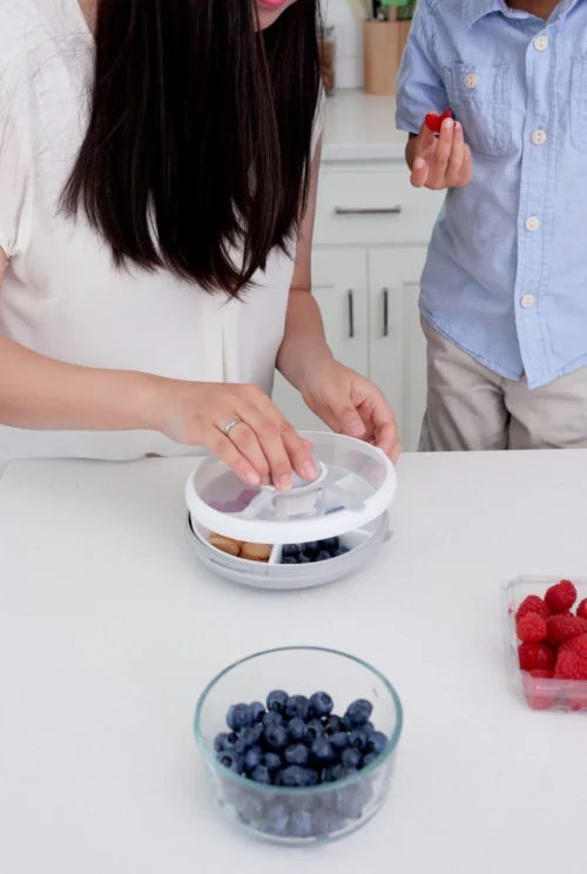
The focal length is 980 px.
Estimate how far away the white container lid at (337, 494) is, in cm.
86.3
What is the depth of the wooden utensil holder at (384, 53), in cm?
239.1
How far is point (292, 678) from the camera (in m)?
0.608
